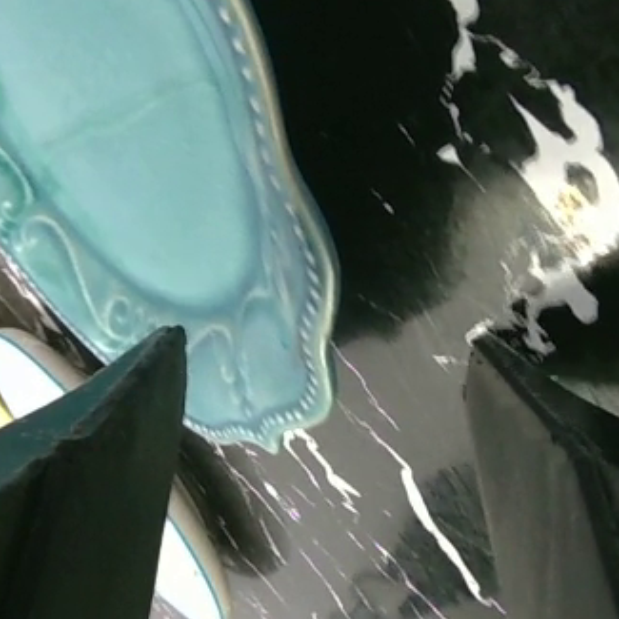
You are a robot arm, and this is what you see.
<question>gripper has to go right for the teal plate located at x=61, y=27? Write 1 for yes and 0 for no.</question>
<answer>0</answer>
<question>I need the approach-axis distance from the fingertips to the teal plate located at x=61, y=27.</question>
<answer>7.7 centimeters</answer>
